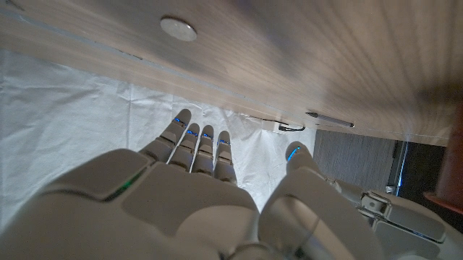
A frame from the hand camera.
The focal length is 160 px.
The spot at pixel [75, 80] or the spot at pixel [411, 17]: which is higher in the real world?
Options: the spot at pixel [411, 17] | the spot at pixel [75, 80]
the spot at pixel [75, 80]
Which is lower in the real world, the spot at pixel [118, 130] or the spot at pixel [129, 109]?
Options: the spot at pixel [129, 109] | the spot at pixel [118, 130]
the spot at pixel [129, 109]
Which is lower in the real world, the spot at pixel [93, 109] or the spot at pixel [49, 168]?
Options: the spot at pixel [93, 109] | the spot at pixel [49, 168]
the spot at pixel [93, 109]
